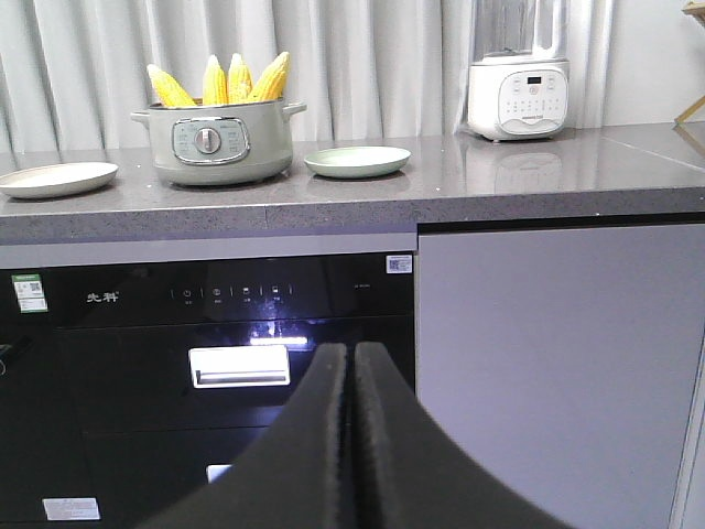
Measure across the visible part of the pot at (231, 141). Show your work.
Real size ≈ 23.4 cm
Opposite edges: (151, 146), (291, 139)
Size in the image = √((291 − 151)² + (146 − 139)²) = 140 px
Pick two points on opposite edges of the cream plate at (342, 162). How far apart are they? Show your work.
Real size ≈ 17.6 cm
Opposite edges: (305, 162), (405, 162)
Size in the image = 405 − 305 = 100 px
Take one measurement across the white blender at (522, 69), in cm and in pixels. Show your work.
Real size ≈ 20.9 cm
Opposite edges: (469, 69), (567, 69)
Size in the image = 567 − 469 = 98 px
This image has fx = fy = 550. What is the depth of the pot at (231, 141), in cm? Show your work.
Depth = focal length × real size / size in the image = 550 × 23.4 / 140 = 91.9 cm
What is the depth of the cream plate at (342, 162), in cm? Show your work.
Depth = focal length × real size / size in the image = 550 × 17.6 / 100 = 96.8 cm
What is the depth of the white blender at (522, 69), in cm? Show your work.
Depth = focal length × real size / size in the image = 550 × 20.9 / 98 = 117.3 cm
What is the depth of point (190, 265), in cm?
85.8
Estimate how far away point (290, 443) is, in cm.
7.8
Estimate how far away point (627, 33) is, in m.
1.319
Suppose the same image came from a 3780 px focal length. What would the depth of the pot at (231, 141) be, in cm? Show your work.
Depth = focal length × real size / size in the image = 3780 × 23.4 / 140 = 631.8 cm
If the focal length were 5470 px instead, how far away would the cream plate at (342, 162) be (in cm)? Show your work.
Depth = focal length × real size / size in the image = 5470 × 17.6 / 100 = 962.7 cm
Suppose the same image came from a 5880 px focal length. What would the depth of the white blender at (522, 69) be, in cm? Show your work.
Depth = focal length × real size / size in the image = 5880 × 20.9 / 98 = 1254.0 cm
